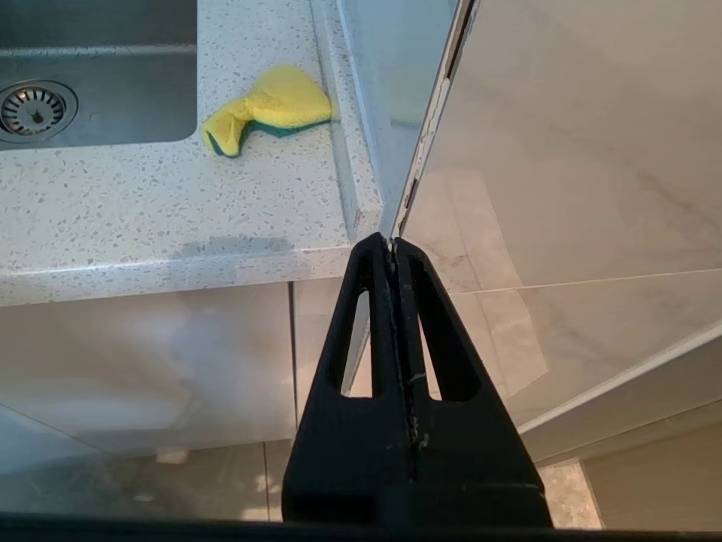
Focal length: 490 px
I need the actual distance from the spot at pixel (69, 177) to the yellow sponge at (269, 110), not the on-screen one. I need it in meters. Around 0.154 m, point to point.
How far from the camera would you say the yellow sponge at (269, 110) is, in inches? I'd say 14.6 in.
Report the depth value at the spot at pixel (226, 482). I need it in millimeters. 982 mm or so.
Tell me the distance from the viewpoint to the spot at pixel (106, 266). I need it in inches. Approximately 12.5 in.
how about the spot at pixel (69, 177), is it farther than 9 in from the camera yep
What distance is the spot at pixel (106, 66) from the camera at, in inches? The depth is 24.3 in.
